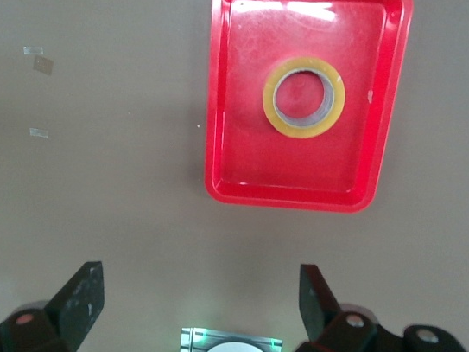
Along where the gripper points, the separation between its tips and the plain red tray at <271, 18> is 13 inches.
Expressed in the hand's own frame, the displacement to the tape at <298, 127> is 4 inches to the right, 2 inches up and 12 inches forward.
The TCP must translate sideways to align with the plain red tray at <271, 18>, by 3 inches to the right.
In the wrist camera image, the vertical offset of the plain red tray at <271, 18> from the gripper's pointing line is 8 inches up.
